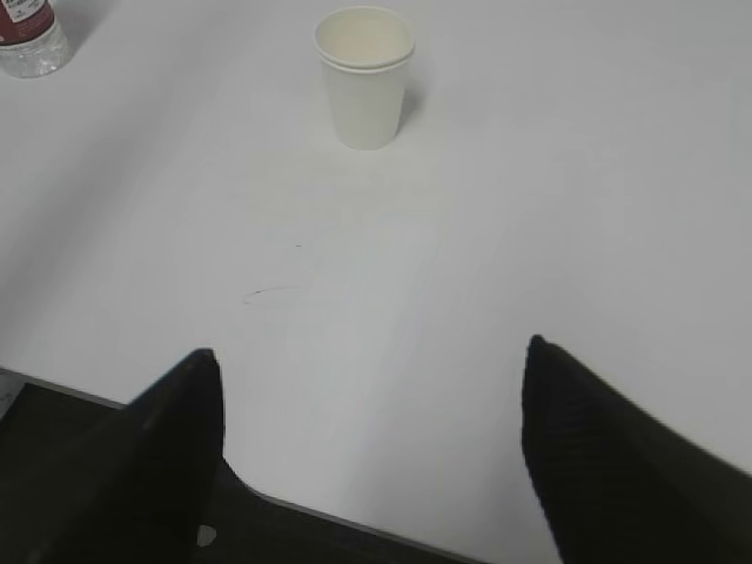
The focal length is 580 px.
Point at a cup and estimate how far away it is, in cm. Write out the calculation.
Pixel: (364, 75)
Edge pixels: (327, 86), (407, 68)
Size in pixels = √((407 − 327)² + (86 − 68)²) = 82 px
Physical size ≈ 6.0 cm
Distance from the camera = focal length × physical size ÷ size in pixels = 580 × 6.0 ÷ 82 = 42.4 cm
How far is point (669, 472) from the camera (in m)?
0.074
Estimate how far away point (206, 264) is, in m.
0.407
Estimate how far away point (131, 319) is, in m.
0.382
